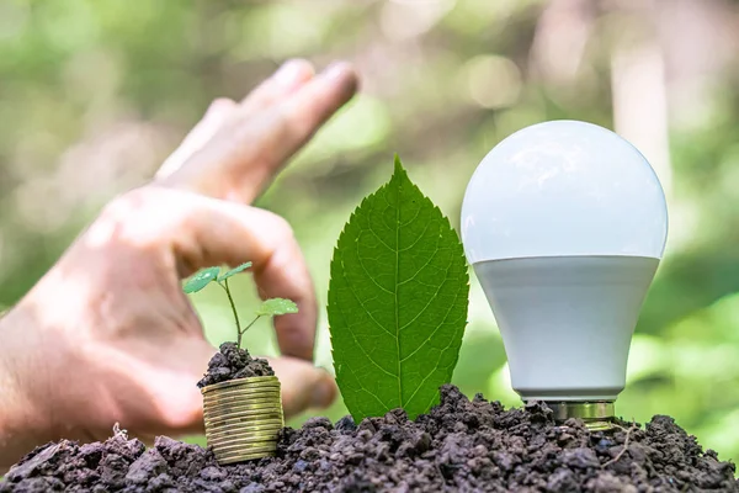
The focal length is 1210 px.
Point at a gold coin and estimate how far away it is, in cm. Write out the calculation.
Pixel: (242, 383)
Edge pixels: (201, 388), (277, 378)
Span in the image = sqrt((277 - 201)**2 + (388 - 378)**2) = 77 px
Actual span ~ 2.3 cm
Depth = focal length * actual span / span in the image = 1210 * 2.3 / 77 = 36.1 cm
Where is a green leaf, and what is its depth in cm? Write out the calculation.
Pixel: (397, 302)
Edge pixels: (387, 411), (397, 157)
Span in the image = sqrt((397 - 387)**2 + (411 - 157)**2) = 254 px
Actual span ~ 7.6 cm
Depth = focal length * actual span / span in the image = 1210 * 7.6 / 254 = 36.2 cm
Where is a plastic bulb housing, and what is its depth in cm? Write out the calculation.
Pixel: (565, 254)
Edge pixels: (561, 121), (570, 399)
Span in the image = sqrt((570 - 561)**2 + (399 - 121)**2) = 278 px
Actual span ~ 8.3 cm
Depth = focal length * actual span / span in the image = 1210 * 8.3 / 278 = 36.1 cm
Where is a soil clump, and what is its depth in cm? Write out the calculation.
Pixel: (233, 366)
Edge pixels: (197, 382), (267, 362)
Span in the image = sqrt((267 - 197)**2 + (382 - 362)**2) = 73 px
Actual span ~ 2.2 cm
Depth = focal length * actual span / span in the image = 1210 * 2.2 / 73 = 36.5 cm
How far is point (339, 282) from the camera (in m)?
0.359
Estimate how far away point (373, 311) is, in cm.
35.9
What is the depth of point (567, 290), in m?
0.355
